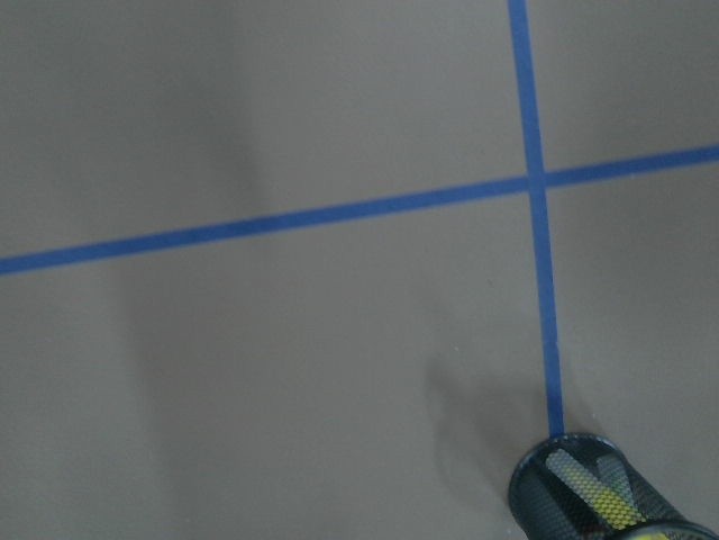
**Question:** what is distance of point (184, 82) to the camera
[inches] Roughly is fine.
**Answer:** approximately 12 inches

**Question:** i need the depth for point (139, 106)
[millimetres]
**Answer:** approximately 295 millimetres

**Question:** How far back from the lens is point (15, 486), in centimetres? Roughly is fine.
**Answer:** approximately 33 centimetres

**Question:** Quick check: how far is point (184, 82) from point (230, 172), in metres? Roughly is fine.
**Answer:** approximately 0.06 metres

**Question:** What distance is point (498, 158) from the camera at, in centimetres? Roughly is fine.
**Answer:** approximately 31 centimetres

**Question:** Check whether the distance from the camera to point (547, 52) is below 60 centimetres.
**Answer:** yes

